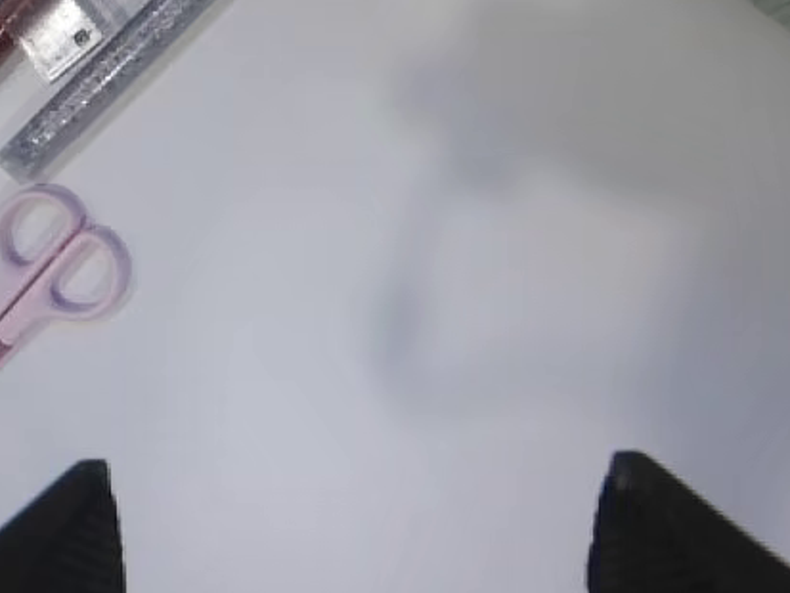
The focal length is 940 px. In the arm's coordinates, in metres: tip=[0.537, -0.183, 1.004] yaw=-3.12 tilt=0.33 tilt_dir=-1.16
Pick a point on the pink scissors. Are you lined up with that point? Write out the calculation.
Pink scissors: pixel (25, 297)
Spot straight below the gripper: (416, 286)
Error right in the image ≈ -0.142 m
Error up in the image ≈ -0.005 m
Image right, in the arm's axes = (cos(yaw), sin(yaw)) = (cos(-3.12), sin(-3.12)) = (-1.000, -0.022)
Image up, in the arm's axes = (-sin(yaw), cos(yaw)) = (0.022, -1.000)
Move = error right * image right + error up * image up = -0.142 * (-1.000, -0.022) + (-0.005) * (0.022, -1.000) = (0.142, 0.008) m
Target = tip + move = (0.537, -0.183) + (0.142, 0.008) = (0.679, -0.175) m
Distance to move = sqrt(0.142^2 + 0.008^2) = 0.142 m
Lined up (within 0.02 m)? 0.142 >= 0.02, so no
